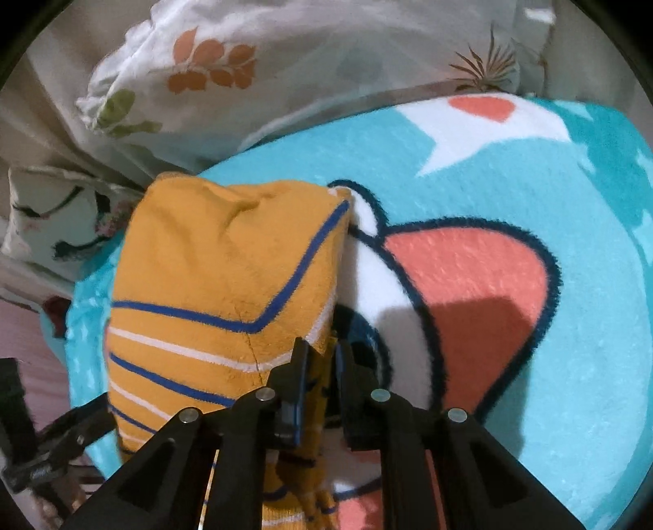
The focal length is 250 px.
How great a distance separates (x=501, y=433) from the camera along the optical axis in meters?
0.093

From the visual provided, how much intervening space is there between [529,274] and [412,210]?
0.279ft

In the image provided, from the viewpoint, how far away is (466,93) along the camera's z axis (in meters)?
0.154

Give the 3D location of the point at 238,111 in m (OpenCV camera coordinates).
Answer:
(-0.079, -0.155, 0.184)

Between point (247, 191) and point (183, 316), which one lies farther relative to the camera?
point (247, 191)

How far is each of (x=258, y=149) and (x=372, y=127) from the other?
4.73 inches

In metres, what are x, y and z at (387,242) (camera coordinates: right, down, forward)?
(0.040, -0.024, 0.152)

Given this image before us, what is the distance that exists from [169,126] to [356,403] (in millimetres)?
281

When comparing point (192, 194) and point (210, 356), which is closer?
point (210, 356)

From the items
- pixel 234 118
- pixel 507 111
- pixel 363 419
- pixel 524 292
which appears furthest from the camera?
pixel 234 118

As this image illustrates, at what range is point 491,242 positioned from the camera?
0.405 ft

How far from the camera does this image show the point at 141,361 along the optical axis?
0.129 metres

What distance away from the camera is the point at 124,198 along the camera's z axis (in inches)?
12.38

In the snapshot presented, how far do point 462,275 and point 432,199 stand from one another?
0.054 meters

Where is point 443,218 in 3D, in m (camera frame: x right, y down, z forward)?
(0.075, -0.039, 0.140)

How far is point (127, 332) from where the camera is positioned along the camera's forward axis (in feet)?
0.457

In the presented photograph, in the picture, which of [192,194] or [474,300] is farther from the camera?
[192,194]

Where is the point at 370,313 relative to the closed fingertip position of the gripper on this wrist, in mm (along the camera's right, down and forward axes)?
(26, -17, 15)

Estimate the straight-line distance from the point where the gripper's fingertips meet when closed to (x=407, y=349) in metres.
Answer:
0.045

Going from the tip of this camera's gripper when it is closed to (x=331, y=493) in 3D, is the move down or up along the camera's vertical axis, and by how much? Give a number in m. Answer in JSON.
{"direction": "down", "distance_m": 0.099}

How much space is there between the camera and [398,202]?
0.512 ft

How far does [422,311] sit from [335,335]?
0.053 metres

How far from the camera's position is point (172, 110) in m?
0.163

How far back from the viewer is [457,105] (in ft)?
0.501

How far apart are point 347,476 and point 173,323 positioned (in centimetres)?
14.2

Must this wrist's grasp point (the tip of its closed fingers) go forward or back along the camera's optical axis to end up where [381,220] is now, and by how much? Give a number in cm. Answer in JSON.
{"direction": "forward", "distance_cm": 2.8}

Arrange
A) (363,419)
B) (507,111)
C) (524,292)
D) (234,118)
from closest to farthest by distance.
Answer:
(363,419) < (524,292) < (507,111) < (234,118)
